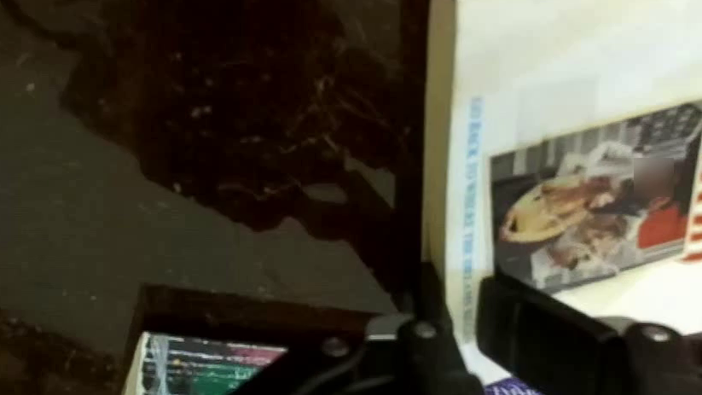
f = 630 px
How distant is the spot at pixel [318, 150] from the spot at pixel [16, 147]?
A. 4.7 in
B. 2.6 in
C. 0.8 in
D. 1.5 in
B. 2.6 in
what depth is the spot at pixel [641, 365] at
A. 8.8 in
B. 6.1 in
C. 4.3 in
C. 4.3 in
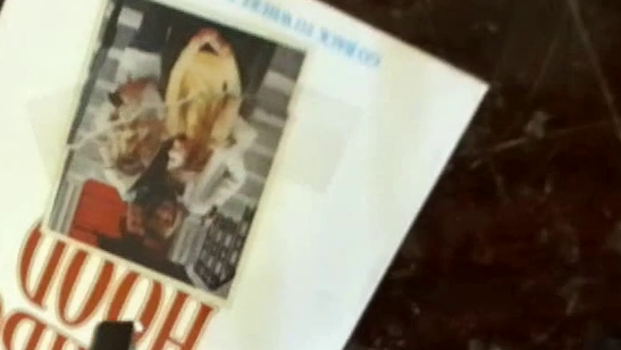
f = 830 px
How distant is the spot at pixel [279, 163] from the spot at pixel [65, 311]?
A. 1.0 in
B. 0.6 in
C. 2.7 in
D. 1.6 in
C. 2.7 in
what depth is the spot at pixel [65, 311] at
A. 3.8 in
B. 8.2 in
B. 8.2 in
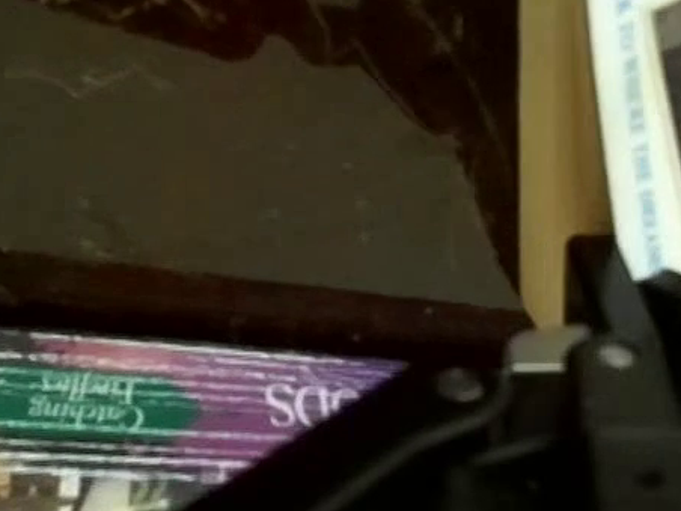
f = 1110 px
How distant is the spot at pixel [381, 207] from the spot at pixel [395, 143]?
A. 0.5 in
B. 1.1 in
A. 0.5 in
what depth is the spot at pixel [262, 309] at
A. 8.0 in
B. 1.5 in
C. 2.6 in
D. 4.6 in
A. 8.0 in
